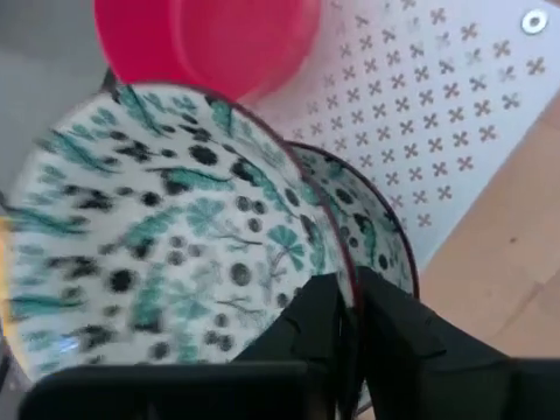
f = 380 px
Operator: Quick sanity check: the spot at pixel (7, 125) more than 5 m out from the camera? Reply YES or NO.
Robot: NO
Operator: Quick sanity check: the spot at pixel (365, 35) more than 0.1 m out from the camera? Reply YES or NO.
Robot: YES
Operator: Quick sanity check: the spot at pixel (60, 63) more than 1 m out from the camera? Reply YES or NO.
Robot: YES
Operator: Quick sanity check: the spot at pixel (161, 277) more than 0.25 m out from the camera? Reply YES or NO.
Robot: NO
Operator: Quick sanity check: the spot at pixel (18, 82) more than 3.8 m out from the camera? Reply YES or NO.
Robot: NO
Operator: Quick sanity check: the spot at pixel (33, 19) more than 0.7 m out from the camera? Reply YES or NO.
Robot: YES
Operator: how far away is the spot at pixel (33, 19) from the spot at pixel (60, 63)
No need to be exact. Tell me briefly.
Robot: Estimated: 0.3 m.
